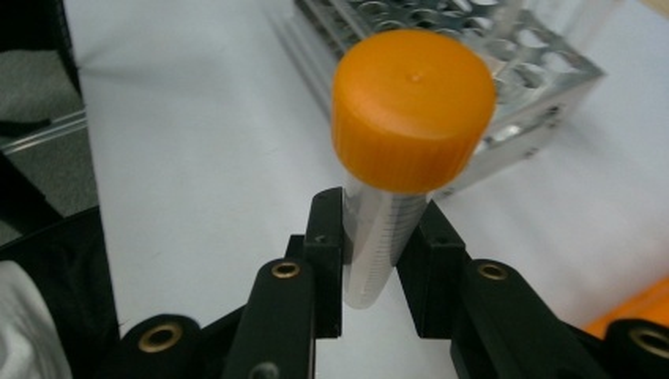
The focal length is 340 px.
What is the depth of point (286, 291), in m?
0.062
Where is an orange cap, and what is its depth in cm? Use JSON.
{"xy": [414, 89], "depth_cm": 3.9}
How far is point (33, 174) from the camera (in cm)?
106.9
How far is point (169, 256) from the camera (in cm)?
23.0
